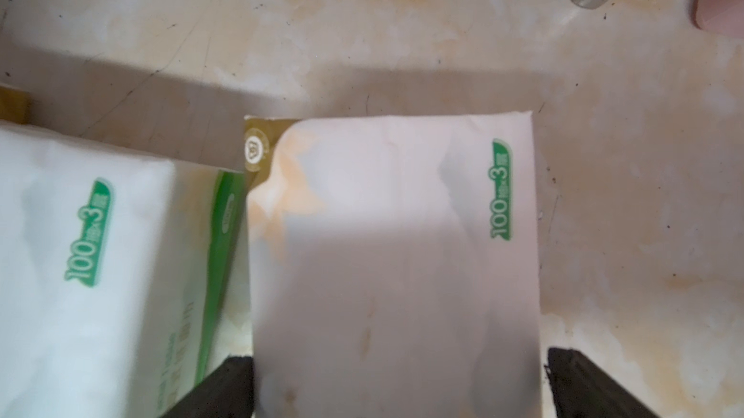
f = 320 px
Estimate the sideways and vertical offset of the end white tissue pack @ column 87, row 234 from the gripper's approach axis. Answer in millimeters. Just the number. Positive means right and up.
[-88, 39]

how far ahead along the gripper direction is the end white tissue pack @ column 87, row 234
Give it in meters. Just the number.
0.013

